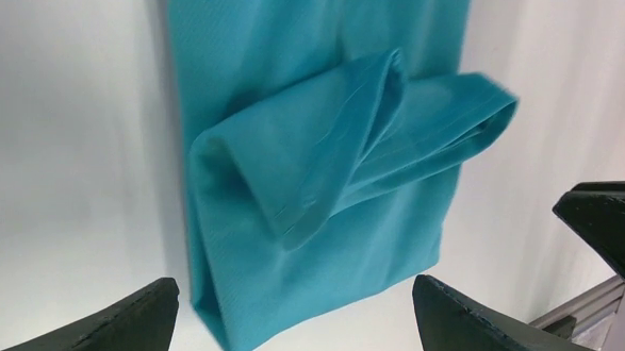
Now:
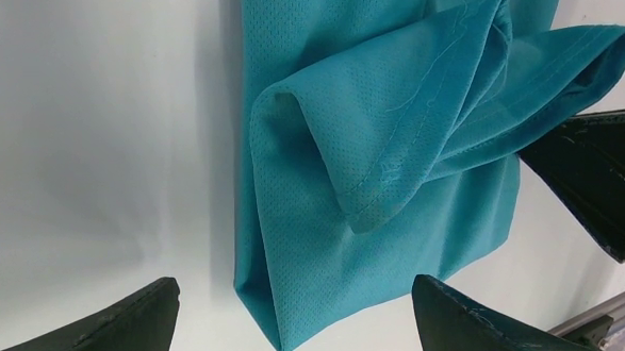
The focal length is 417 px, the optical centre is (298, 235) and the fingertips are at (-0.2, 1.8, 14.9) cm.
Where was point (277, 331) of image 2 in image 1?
[226, 340]
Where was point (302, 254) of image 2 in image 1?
[243, 270]
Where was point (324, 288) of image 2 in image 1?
[267, 300]
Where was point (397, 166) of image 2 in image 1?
[315, 192]
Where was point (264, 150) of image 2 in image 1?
[203, 184]
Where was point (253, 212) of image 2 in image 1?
[199, 236]
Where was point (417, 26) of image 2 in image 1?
[330, 73]
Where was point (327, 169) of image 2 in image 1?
[257, 198]
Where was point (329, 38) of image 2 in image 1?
[254, 87]
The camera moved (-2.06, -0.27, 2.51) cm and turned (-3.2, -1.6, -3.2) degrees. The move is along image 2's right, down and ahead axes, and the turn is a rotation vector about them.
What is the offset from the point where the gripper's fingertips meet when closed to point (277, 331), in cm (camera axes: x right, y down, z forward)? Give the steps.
In image 1: (226, 340)
Lens distortion: small
Without the rotation = (226, 340) rotated by (3.2, 1.6, 3.2) degrees = (234, 311)
Shift in x = 234 - 277 = -43 px
Pixels from centre = 234 - 298 = -64 px
Depth = (focal length · move right - pixels from centre · move ahead) / shift = (417 · (-2.06) - (-64) · 2.51) / (-43) = (-859.02 - (-160.64)) / (-43) = -698.38 / (-43) = 16.2 cm
Right of the camera = (x - centre x) · depth / focal length = (277 - 298) · 16.2 / 417 = -0.8 cm
Down from the camera = (y - centre y) · depth / focal length = (331 - 235) · 16.2 / 417 = 3.7 cm
From the fingertips = (right, down, depth) - fingertips = (-0.8, 3.7, 16.2) - (-0.2, 1.8, 14.9) = (-0.6, 1.9, 1.3) cm
Between the fingers? no
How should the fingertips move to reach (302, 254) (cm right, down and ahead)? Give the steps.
In image 1: (243, 270)
Lens distortion: small
Without the rotation = (243, 270) rotated by (3.2, 1.6, 3.2) degrees = (254, 244)
Shift in x = 254 - 302 = -48 px
Pixels from centre = 254 - 298 = -44 px
Depth = (focal length · move right - pixels from centre · move ahead) / shift = (417 · (-2.06) - (-44) · 2.51) / (-48) = (-859.02 - (-110.44)) / (-48) = -748.58 / (-48) = 15.6 cm
Right of the camera = (x - centre x) · depth / focal length = (302 - 298) · 15.6 / 417 = 0.1 cm
Down from the camera = (y - centre y) · depth / focal length = (254 - 235) · 15.6 / 417 = 0.7 cm
From the fingertips = (right, down, depth) - fingertips = (0.1, 0.7, 15.6) - (-0.2, 1.8, 14.9) = (0.3, -1.1, 0.7) cm
Between the fingers? maybe
